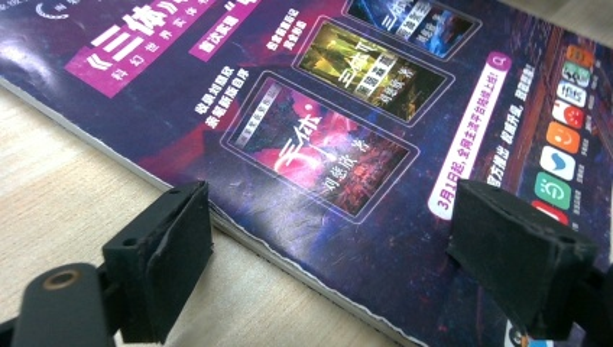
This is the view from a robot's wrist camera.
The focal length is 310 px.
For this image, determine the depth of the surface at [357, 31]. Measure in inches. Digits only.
5.4
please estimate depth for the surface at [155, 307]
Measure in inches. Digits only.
2.4
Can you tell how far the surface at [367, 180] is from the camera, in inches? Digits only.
3.9
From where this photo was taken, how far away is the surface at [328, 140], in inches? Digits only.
4.0
